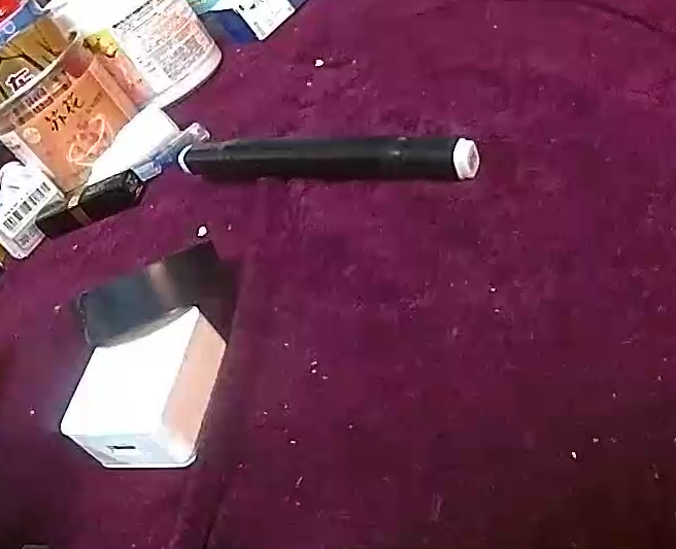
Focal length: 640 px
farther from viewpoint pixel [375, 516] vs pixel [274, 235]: pixel [274, 235]
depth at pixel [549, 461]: 14.4 cm
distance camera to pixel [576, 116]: 23.3 cm
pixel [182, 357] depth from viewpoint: 19.0 cm
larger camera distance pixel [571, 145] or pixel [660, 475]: pixel [571, 145]
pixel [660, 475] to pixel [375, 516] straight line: 7.3 cm
